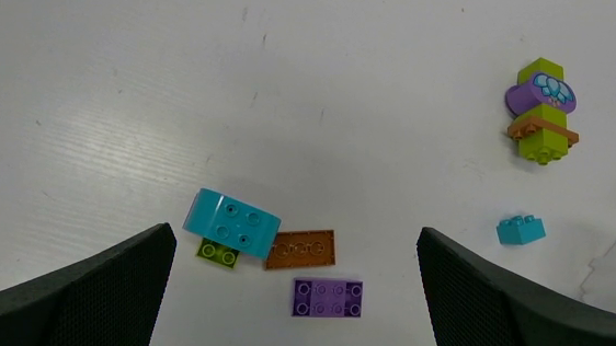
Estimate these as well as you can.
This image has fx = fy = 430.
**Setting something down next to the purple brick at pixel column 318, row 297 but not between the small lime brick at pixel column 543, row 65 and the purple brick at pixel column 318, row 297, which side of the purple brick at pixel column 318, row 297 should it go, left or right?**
left

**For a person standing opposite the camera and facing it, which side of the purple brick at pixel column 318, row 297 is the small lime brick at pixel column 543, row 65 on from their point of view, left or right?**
left

